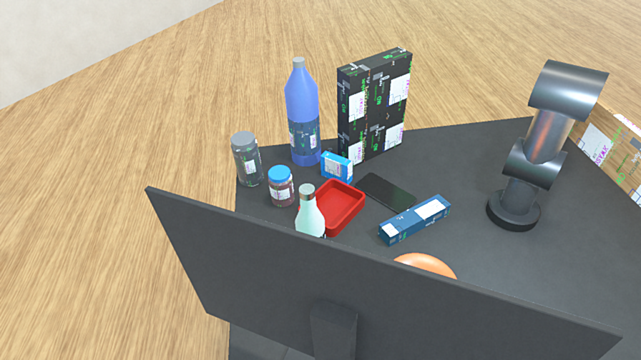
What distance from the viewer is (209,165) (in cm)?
220.6

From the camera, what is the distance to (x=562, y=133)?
726 millimetres

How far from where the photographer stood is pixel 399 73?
98.3 centimetres

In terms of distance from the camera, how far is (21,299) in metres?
1.609

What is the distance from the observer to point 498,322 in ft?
1.248

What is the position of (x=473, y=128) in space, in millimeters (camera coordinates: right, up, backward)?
(489, 166, -1215)

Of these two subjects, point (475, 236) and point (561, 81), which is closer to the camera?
point (561, 81)

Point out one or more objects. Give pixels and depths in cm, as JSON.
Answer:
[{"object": "jar", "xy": [281, 186], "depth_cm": 93.7}, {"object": "box", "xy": [413, 220], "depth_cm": 89.3}]

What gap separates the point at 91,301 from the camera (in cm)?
159.1

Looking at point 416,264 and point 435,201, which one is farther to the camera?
point 435,201

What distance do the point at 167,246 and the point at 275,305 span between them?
1.393m

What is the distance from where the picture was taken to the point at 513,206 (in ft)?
2.908

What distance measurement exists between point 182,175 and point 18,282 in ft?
2.851

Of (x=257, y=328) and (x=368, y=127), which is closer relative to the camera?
(x=257, y=328)

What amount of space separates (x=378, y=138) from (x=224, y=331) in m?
0.966

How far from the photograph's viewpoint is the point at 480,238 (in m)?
0.897

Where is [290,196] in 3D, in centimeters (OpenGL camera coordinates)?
(-7.6, -4.1, -97.7)

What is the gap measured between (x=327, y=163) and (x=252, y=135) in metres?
0.213
